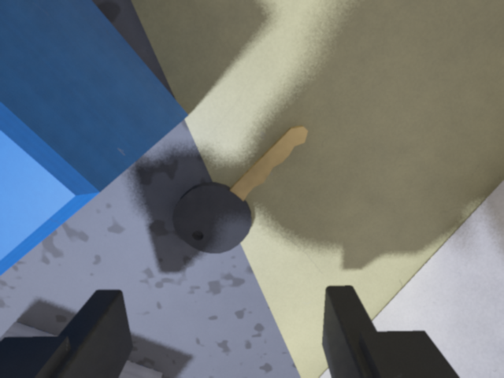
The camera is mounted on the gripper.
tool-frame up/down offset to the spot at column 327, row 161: up by 2 in
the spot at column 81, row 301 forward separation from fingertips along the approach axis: 1 in
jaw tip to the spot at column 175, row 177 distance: 2 in
